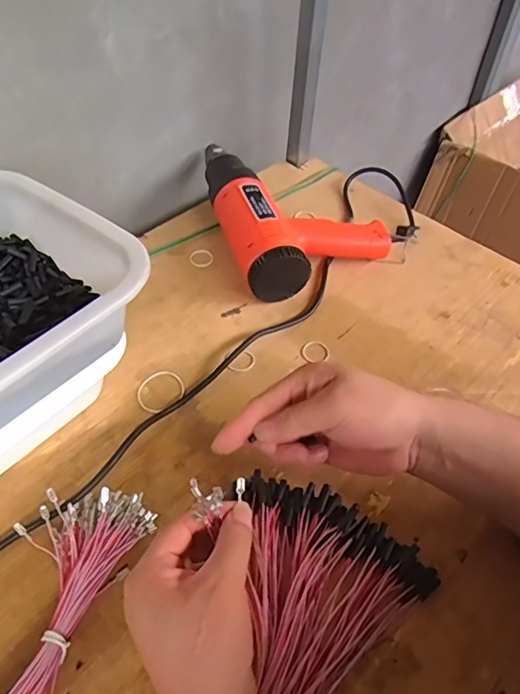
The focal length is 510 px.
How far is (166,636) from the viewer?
0.292m

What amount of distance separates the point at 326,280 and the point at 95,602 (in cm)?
40.5

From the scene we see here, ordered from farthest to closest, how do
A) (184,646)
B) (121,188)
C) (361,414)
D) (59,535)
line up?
(121,188)
(59,535)
(361,414)
(184,646)

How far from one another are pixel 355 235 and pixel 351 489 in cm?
31.0

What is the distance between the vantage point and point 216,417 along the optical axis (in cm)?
48.1

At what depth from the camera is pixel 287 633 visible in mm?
368

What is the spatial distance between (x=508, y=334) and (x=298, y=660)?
0.404m

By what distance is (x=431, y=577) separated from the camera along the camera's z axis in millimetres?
393

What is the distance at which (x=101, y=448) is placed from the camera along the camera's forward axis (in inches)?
18.13

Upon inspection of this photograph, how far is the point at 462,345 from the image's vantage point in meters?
0.555

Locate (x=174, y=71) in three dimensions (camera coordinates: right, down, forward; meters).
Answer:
(-0.109, -0.351, 0.651)

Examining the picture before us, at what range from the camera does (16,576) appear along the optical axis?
38.9cm

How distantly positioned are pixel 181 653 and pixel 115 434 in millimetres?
225

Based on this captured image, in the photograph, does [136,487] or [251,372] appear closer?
[136,487]

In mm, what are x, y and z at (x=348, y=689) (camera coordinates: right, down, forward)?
(61, 235, 354)

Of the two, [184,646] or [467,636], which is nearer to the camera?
[184,646]

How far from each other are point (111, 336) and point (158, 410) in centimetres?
10.9

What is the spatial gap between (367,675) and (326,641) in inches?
1.41

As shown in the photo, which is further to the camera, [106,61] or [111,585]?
[106,61]

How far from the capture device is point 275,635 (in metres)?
0.364

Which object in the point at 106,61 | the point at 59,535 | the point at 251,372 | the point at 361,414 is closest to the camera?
the point at 361,414

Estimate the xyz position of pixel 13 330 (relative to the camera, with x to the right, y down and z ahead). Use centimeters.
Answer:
(-19.4, -1.3, 40.1)

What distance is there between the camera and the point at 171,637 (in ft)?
0.955
